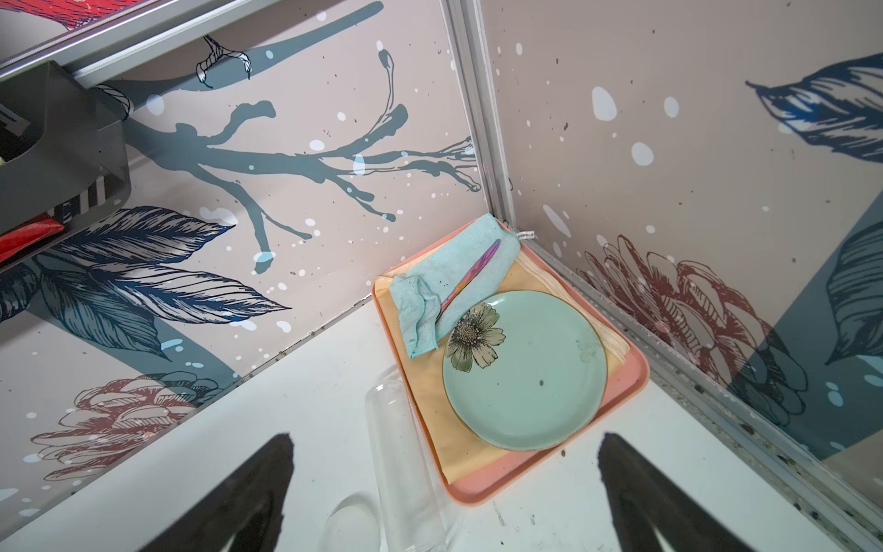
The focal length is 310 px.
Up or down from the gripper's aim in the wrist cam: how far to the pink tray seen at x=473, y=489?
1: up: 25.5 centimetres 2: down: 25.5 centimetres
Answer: 2
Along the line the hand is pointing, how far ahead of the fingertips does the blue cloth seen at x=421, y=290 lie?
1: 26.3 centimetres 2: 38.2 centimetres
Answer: 2
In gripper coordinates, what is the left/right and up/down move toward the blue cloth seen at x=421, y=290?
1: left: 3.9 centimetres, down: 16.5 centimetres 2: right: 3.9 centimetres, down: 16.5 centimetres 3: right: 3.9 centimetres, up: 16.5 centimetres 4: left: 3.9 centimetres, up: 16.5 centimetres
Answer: 1
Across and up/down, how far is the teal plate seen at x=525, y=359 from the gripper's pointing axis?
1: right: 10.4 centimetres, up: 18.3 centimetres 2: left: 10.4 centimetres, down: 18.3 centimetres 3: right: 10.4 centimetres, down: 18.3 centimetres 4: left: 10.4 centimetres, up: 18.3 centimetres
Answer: 3
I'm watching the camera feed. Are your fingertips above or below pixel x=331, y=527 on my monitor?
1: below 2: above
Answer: 2
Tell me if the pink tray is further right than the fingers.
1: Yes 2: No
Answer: 1
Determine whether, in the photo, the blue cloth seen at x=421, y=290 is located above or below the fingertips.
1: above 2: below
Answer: 1
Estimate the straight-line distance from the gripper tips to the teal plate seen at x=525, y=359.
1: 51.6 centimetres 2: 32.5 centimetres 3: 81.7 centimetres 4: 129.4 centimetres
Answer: 2
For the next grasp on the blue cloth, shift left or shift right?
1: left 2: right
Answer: 1
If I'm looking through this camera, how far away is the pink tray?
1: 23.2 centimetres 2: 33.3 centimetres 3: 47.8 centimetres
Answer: 2
